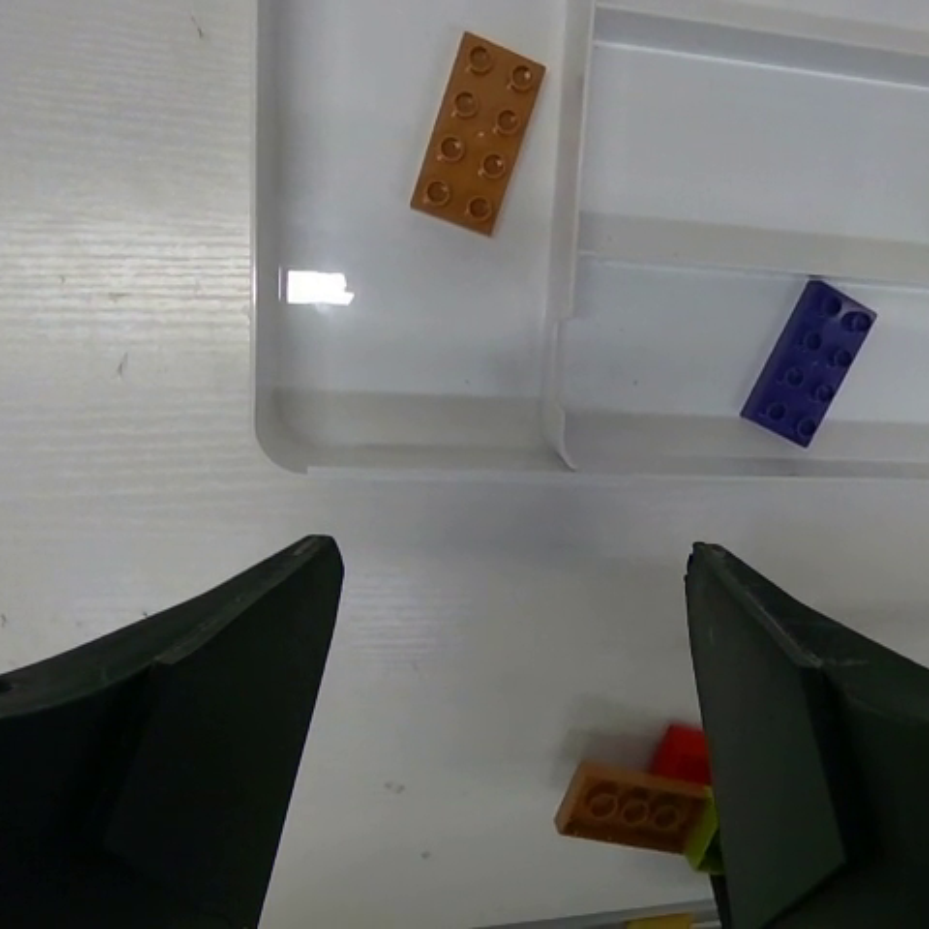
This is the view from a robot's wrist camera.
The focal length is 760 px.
Question: Pick false or true: the blue-purple lego @ 802,376 is to the right of the orange-brown lego @ 492,82.
(1) true
(2) false
Answer: (1) true

Question: Suppose a light puff of air blows the orange-brown lego @ 492,82 slightly toward the camera's right. Do the orange-brown lego @ 492,82 and the blue-purple lego @ 802,376 end up closer together or further apart?
(1) further apart
(2) closer together
Answer: (2) closer together

